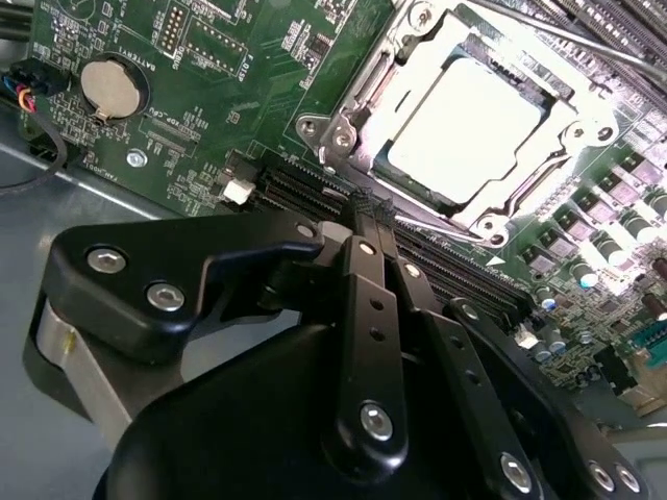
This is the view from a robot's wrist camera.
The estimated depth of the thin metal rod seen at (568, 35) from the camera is 0.130 meters.
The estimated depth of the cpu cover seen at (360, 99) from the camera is 0.141 meters.
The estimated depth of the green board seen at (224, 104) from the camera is 0.150 meters.
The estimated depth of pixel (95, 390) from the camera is 0.067 meters.
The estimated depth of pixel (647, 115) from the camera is 0.146 meters.
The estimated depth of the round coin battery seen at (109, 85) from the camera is 0.141 meters.
